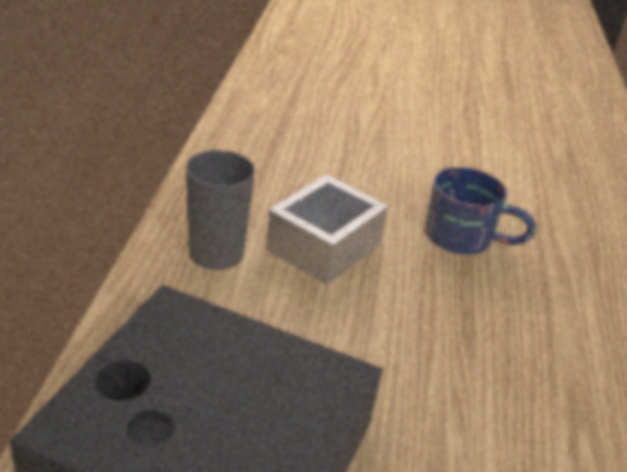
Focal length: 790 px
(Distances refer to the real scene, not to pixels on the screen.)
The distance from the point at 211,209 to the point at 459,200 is 28.1cm.
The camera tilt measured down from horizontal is 36°.
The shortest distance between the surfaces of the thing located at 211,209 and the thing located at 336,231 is 1.8cm.
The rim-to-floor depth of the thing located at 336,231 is 3.8cm.
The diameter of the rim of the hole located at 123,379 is 3.6cm.
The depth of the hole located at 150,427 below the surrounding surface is 0.9cm.
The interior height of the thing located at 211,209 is 9.1cm.
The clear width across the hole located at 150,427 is 2.9cm.
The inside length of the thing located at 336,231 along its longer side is 7.0cm.
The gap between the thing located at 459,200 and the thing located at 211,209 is 18.3cm.
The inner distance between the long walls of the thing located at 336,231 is 5.6cm.
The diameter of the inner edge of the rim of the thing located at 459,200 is 6.9cm.
